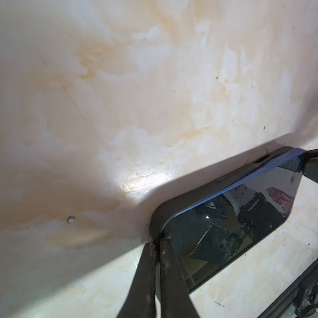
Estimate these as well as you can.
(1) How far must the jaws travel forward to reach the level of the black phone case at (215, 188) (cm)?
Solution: 2.9 cm.
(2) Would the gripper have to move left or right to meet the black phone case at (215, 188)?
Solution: Right.
